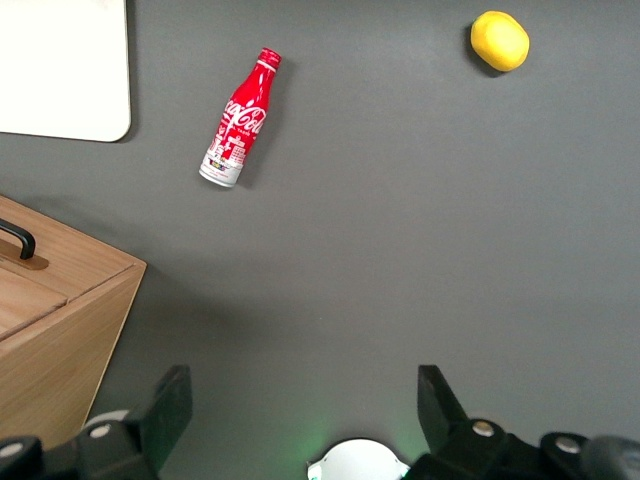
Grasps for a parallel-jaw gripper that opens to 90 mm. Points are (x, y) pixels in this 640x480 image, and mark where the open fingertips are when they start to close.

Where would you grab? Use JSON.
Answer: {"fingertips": [[222, 106], [268, 131]]}

